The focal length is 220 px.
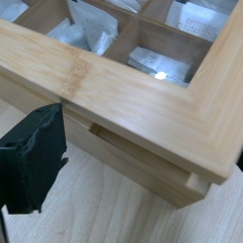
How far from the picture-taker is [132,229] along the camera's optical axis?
156mm

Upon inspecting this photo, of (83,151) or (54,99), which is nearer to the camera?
(54,99)

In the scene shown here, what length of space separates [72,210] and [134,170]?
6.5 cm

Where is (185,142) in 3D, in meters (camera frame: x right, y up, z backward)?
(0.022, -0.007, -0.074)

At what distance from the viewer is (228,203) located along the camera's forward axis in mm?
156

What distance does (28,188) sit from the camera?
2.77 inches

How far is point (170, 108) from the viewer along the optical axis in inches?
3.17

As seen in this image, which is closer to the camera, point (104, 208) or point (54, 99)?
point (54, 99)

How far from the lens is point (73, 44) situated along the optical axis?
0.177 m

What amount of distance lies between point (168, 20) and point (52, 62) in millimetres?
119

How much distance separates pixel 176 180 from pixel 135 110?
40 millimetres

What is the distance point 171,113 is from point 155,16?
4.35 inches

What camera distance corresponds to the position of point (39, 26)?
16.3cm

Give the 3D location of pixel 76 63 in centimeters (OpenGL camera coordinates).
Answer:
(-2.0, 2.5, -9.7)

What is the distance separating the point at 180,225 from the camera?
154 millimetres

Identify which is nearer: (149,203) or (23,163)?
(23,163)

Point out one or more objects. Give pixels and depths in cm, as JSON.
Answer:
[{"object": "lid", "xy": [140, 101], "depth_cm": 8.4}]

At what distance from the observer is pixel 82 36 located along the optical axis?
0.592ft
